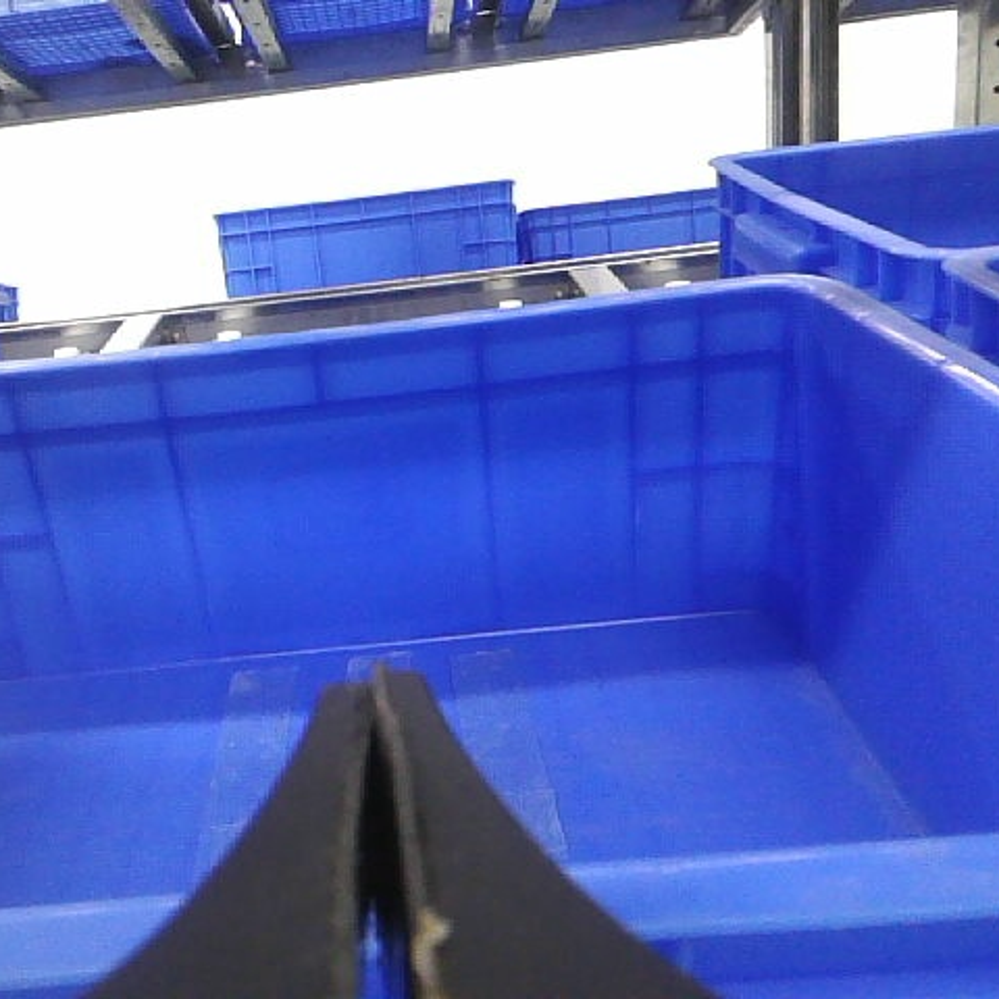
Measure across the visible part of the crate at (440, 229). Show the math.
Real size ≈ 37.7 cm
Opposite edges: (223, 256), (515, 222)
Size in pixels = √((515 − 223)² + (256 − 222)²) = 294 px
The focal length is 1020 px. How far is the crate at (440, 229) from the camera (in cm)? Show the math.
Depth = focal length × real size / size in pixels = 1020 × 37.7 / 294 = 130.8 cm
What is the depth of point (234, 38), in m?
1.670
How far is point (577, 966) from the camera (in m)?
0.064
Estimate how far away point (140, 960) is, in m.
0.066
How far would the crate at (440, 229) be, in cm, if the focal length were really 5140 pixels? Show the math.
Depth = focal length × real size / size in pixels = 5140 × 37.7 / 294 = 659.1 cm
